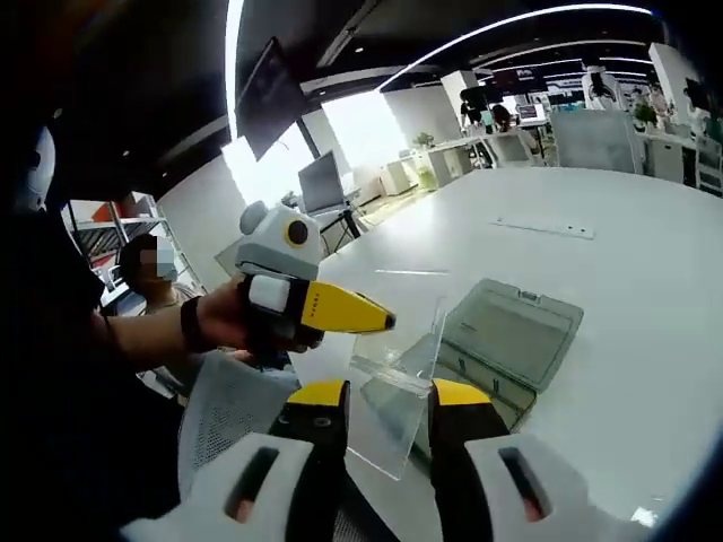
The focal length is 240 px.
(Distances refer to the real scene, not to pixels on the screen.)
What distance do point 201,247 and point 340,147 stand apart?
3300mm

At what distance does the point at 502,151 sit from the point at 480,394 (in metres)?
2.268

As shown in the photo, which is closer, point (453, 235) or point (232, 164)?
point (453, 235)

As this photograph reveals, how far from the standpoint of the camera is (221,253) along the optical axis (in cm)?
196.6

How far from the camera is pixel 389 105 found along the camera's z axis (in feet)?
14.543

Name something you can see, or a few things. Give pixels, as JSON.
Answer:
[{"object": "white table", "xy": [633, 271]}, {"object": "clear plastic divider sheet", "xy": [395, 395]}]

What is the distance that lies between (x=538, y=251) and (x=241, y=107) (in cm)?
133.4

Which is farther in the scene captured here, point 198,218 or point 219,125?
point 198,218

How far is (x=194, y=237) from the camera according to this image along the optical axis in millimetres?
3078

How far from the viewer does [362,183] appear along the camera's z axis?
4.664 metres

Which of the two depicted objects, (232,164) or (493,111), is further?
(232,164)

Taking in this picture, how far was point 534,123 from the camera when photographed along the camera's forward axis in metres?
1.944

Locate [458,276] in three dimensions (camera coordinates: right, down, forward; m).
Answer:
(0.152, 0.003, 0.449)

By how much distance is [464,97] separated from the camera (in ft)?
9.935

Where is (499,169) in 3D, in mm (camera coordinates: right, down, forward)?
(608, -532, 1015)

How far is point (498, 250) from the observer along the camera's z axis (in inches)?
18.15

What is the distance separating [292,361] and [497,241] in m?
0.511

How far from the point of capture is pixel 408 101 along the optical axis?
14.960 feet
